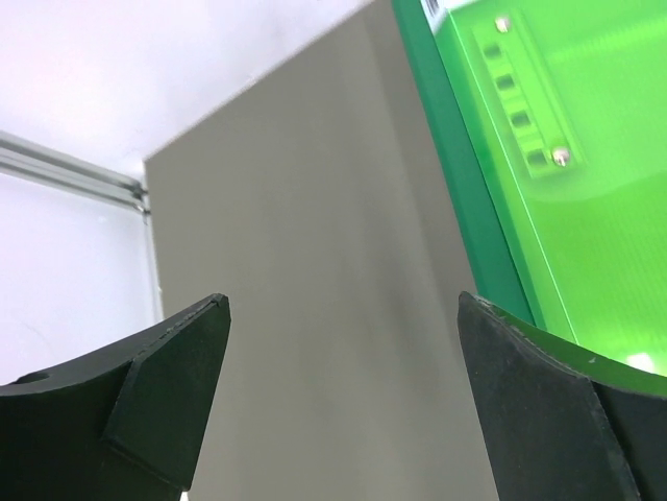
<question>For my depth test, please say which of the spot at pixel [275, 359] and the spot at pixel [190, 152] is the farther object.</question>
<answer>the spot at pixel [190, 152]</answer>
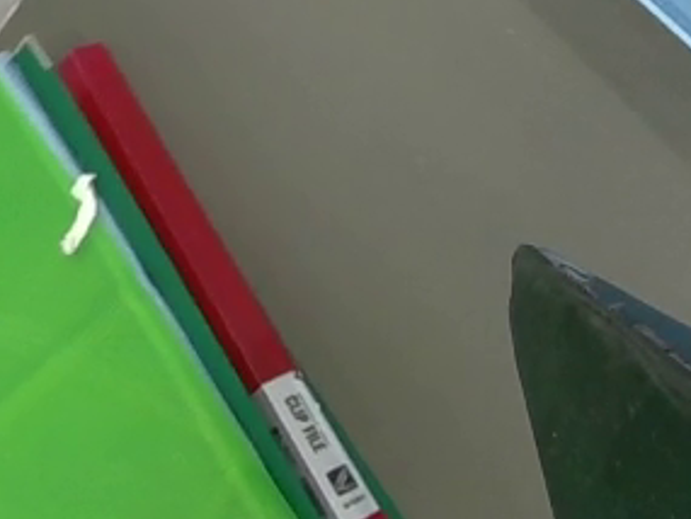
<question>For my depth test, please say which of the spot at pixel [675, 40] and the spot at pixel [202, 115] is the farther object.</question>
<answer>the spot at pixel [202, 115]</answer>
